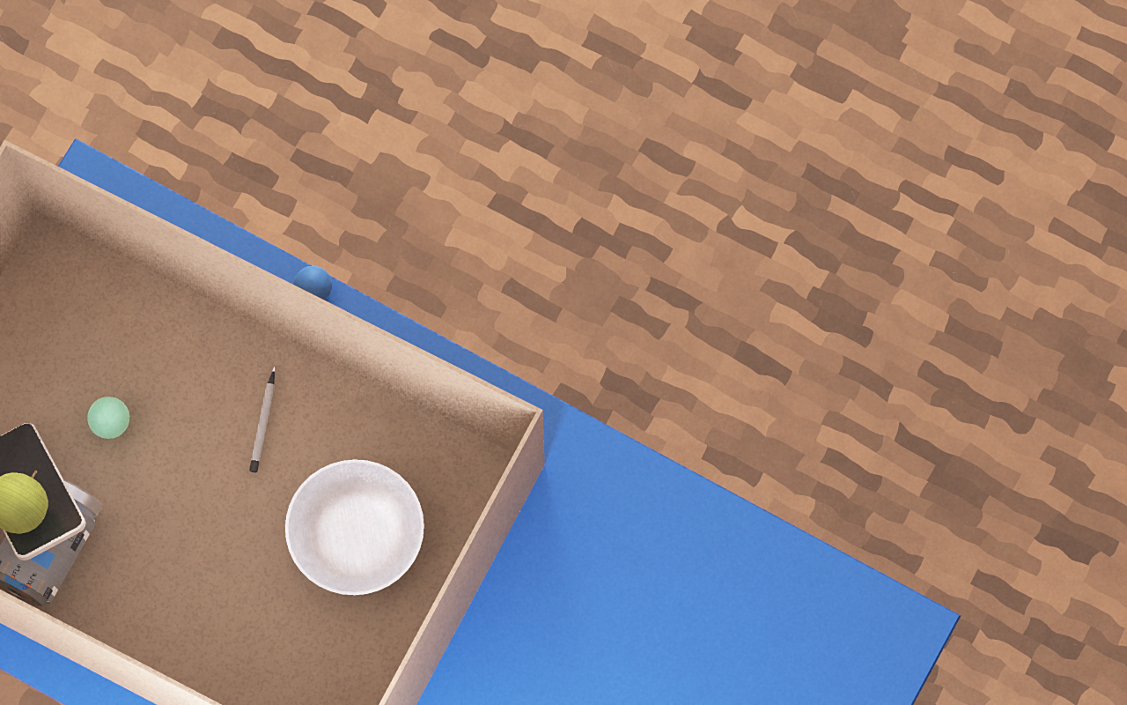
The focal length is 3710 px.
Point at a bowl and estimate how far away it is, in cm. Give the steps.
Position in the image: (354, 527)
Edges: (285, 527), (423, 527)
Size in pixels = 423 - 285 = 138 px
Actual size ≈ 13.9 cm
Distance from the camera = focal length × actual size / size in pixels = 3710 × 13.9 / 138 = 373.7 cm
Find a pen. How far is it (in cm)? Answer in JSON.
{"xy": [262, 423], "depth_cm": 380.7}
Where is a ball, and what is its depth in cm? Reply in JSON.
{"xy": [314, 281], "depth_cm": 381.8}
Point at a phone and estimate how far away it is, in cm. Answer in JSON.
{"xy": [61, 503], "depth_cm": 370.0}
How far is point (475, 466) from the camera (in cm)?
380.2
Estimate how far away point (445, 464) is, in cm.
380.3
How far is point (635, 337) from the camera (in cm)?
473.4
